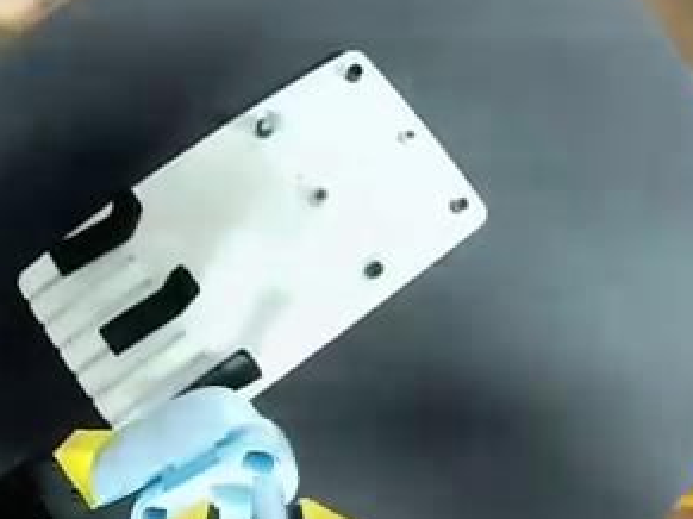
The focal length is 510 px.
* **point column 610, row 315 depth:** 379 mm
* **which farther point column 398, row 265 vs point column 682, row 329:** Point column 682, row 329
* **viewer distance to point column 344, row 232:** 337 mm
